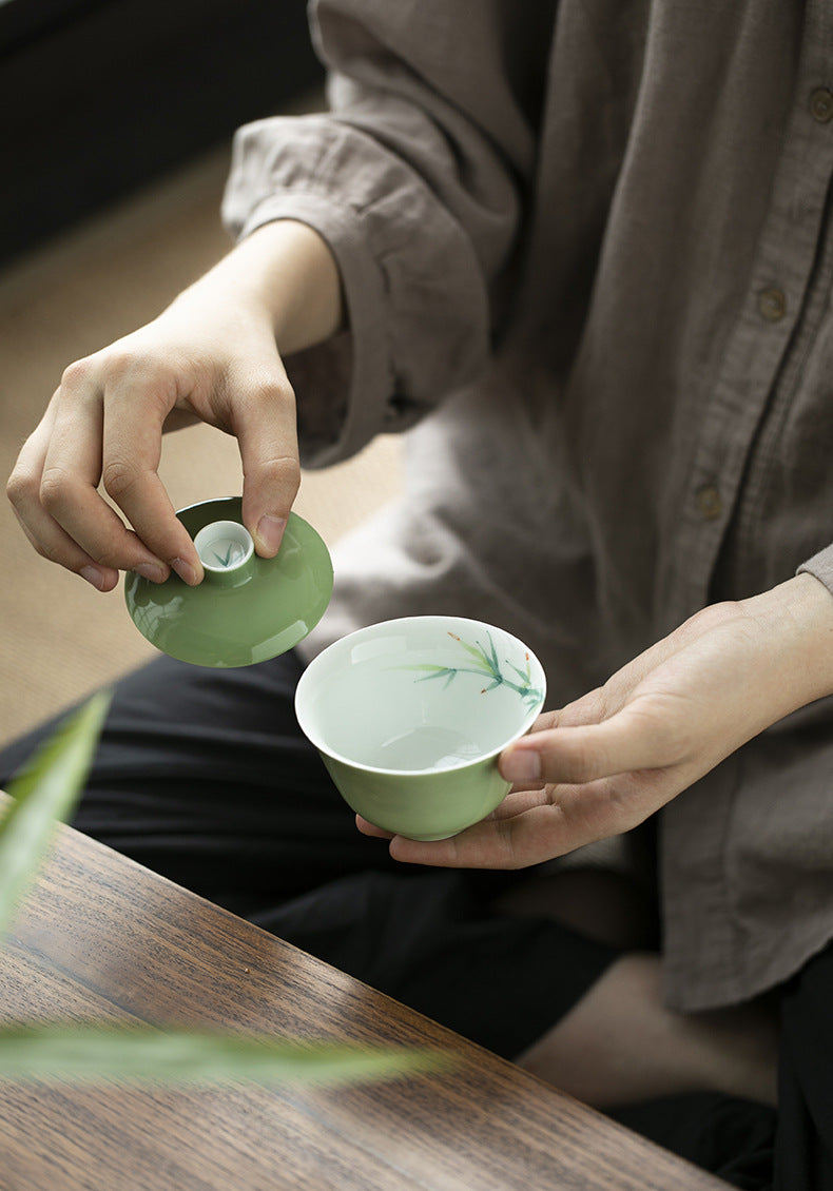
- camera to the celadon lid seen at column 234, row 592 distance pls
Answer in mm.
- Around 642 mm.
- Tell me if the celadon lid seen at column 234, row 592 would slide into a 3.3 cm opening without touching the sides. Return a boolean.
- False
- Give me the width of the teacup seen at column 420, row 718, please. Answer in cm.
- About 9.1 cm across.
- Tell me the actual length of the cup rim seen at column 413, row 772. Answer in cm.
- I'd say 9.2 cm.
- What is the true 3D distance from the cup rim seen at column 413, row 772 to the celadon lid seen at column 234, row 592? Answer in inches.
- Roughly 4.2 in.
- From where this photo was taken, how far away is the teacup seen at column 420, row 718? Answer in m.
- 0.680 m from the camera.
